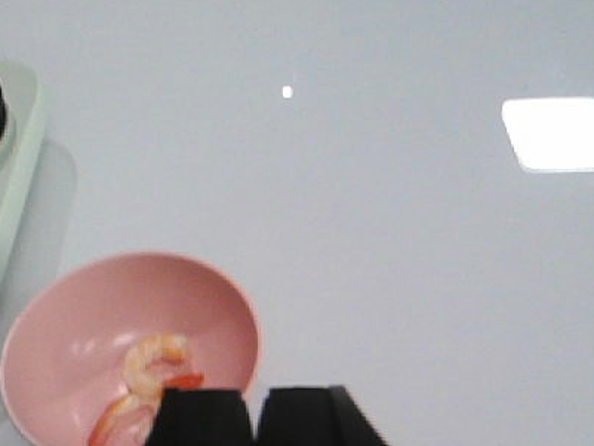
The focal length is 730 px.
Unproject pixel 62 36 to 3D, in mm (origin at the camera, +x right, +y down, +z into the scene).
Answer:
(-218, -174, 674)

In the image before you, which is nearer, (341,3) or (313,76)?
(313,76)

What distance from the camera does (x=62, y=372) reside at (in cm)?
39.7

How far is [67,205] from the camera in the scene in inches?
20.59

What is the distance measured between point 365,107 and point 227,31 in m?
0.165

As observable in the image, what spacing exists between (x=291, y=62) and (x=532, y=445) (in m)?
0.383

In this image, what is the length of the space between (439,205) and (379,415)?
17.8 centimetres

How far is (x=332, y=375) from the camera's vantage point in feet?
1.409

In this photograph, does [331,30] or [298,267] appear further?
[331,30]

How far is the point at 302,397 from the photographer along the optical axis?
0.109 m

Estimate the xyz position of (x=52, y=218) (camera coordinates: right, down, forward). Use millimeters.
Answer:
(-175, -3, 513)

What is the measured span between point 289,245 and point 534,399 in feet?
0.589

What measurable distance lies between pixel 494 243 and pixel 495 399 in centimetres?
12.1

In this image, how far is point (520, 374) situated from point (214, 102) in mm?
325

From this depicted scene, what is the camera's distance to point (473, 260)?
49.7 cm

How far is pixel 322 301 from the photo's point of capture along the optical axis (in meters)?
0.467

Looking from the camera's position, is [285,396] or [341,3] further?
[341,3]

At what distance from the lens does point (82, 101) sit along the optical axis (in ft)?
1.994

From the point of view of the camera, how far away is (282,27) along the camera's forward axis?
2.269 feet

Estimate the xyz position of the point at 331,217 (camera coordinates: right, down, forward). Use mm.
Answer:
(24, -4, 521)

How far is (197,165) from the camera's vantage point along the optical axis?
55.7 centimetres

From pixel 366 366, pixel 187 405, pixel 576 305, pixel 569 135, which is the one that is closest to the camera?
pixel 187 405

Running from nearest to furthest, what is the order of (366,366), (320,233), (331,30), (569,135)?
1. (366,366)
2. (320,233)
3. (569,135)
4. (331,30)
